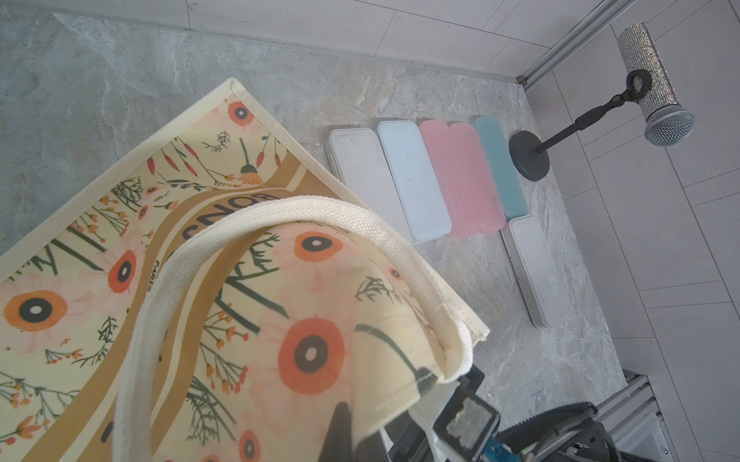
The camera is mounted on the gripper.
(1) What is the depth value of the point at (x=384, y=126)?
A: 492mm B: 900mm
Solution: A
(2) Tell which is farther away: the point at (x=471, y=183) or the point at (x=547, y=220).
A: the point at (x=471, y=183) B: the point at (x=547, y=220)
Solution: B
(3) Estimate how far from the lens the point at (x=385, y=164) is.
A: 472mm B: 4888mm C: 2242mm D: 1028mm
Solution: A
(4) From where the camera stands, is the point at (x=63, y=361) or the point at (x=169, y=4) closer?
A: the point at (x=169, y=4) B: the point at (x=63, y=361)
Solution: B
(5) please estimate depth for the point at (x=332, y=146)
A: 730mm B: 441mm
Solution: B
